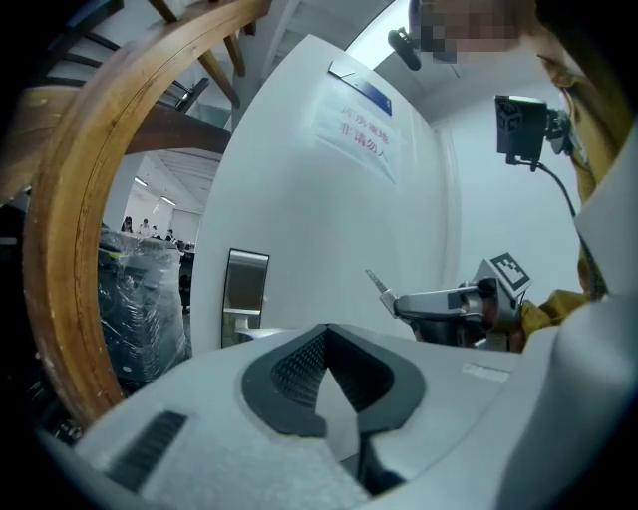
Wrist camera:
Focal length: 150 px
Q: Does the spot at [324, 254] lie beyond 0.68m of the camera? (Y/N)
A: N.
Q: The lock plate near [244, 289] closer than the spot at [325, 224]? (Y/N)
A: Y.
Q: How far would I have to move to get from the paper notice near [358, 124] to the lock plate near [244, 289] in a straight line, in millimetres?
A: About 519mm.
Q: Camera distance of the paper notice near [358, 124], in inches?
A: Around 13.9in.
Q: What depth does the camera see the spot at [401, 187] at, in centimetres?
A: Its depth is about 44.0cm.
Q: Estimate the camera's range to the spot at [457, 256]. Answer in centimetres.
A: 56.1cm from the camera.
